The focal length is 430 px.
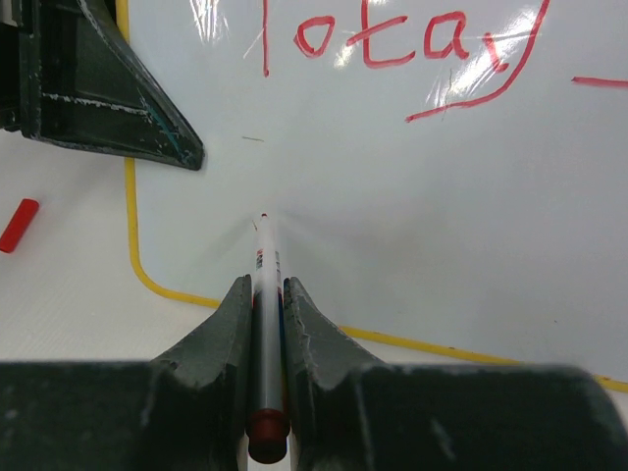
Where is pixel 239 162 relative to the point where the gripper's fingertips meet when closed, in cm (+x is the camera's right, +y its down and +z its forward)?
(-2.5, -5.7, 7.9)

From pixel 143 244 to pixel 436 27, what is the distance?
0.199 m

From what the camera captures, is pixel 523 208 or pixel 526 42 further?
pixel 523 208

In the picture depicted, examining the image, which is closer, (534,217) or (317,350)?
(317,350)

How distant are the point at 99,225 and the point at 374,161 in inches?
8.40

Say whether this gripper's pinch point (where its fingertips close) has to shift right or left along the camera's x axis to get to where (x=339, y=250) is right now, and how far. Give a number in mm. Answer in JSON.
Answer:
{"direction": "right", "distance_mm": 30}

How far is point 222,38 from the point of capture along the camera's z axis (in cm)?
20.2

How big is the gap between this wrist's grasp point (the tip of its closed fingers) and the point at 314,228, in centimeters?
9.5

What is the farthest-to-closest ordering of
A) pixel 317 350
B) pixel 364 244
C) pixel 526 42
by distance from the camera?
1. pixel 364 244
2. pixel 526 42
3. pixel 317 350

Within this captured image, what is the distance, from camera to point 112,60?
0.650 feet

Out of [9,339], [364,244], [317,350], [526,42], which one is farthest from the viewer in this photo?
[9,339]

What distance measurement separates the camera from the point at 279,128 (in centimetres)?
21.8

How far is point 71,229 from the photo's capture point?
30.4cm

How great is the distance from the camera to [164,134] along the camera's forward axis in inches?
8.50

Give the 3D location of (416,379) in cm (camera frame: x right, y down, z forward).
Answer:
(0.8, 1.1, 3.4)

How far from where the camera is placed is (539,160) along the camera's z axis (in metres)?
0.210

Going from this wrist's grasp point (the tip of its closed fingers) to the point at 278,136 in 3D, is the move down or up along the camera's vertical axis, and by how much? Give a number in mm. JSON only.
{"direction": "up", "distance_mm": 68}

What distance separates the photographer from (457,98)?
0.203 m

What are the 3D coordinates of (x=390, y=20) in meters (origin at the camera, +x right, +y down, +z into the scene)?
(0.033, -0.095, 0.190)

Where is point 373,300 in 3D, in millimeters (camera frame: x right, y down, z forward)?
(34, 38, 254)

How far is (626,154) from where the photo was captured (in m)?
0.204

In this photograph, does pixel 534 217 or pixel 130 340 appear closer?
pixel 534 217

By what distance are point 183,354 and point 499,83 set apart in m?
0.185

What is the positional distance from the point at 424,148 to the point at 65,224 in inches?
10.31

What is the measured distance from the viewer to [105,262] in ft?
0.962

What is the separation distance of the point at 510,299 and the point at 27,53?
27.4 cm
